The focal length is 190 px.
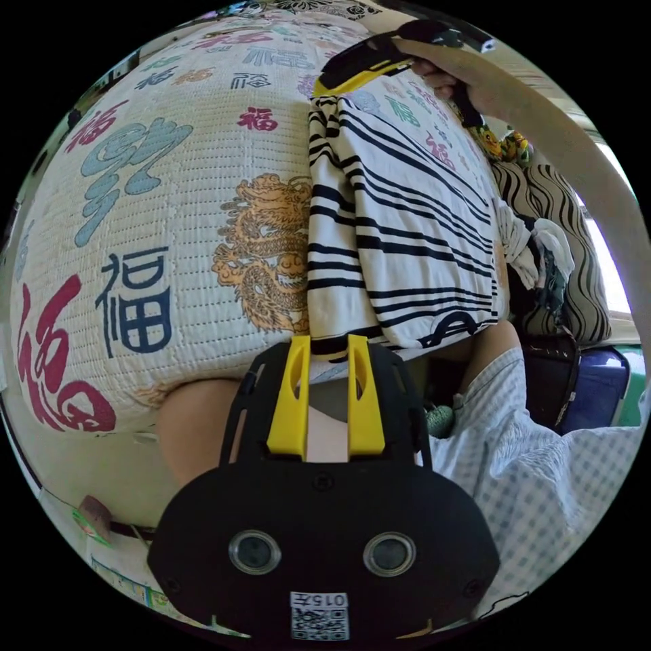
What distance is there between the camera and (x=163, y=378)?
0.136 meters

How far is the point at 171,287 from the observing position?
0.451 feet

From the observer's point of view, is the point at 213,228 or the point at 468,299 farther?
the point at 468,299

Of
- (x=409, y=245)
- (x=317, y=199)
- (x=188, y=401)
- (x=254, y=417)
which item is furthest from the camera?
(x=409, y=245)

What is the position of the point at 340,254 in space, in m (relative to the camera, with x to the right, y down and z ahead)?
(0.013, -0.088, 0.205)

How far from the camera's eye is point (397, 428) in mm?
66

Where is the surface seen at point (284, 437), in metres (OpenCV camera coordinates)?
(-0.017, 0.040, 0.064)

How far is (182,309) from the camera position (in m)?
0.142

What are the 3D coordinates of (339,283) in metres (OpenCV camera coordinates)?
(0.012, -0.053, 0.202)

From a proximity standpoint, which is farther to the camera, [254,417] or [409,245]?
[409,245]

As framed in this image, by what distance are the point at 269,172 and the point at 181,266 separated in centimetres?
15.2

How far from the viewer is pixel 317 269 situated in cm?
18.6

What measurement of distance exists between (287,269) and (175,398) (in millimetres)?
175

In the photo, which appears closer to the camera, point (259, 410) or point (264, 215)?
point (259, 410)

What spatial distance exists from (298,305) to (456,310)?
326 millimetres

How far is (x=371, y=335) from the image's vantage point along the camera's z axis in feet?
0.781

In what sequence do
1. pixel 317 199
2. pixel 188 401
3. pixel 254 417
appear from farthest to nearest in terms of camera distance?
pixel 317 199 → pixel 188 401 → pixel 254 417

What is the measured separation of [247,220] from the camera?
17.1 centimetres

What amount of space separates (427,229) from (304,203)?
21.2 centimetres

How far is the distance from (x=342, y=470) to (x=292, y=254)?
200 mm

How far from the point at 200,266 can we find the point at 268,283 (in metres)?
0.071

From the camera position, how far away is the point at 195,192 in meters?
0.140

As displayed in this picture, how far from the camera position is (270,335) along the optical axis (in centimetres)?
18.4
